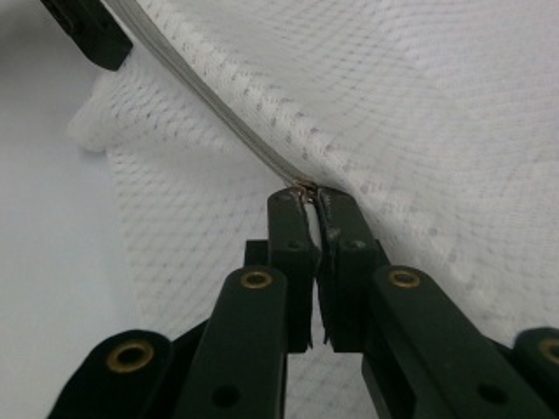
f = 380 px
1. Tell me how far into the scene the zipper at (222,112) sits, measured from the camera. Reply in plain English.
5.0in.
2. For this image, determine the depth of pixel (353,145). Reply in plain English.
Its depth is about 4.4in.
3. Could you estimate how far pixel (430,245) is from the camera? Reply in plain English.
3.8in or so.
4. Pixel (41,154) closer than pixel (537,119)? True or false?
False.
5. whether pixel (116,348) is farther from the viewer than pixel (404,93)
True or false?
False.
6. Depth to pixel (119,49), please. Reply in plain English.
It's about 6.3in away.
